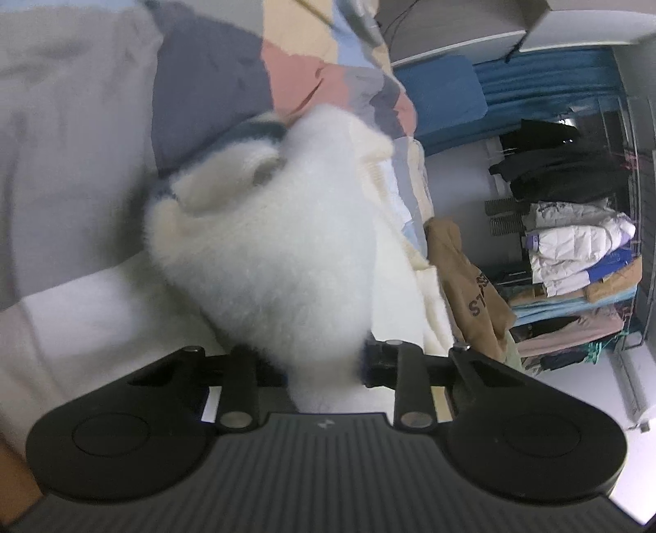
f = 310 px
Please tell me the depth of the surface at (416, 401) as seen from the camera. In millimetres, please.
66mm
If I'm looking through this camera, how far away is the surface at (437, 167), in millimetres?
2286mm
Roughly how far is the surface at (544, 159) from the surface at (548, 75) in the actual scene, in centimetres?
107.4cm
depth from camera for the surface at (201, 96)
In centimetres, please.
18.5cm
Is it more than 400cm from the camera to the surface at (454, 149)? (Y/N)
N
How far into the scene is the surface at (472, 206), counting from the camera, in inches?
89.5in
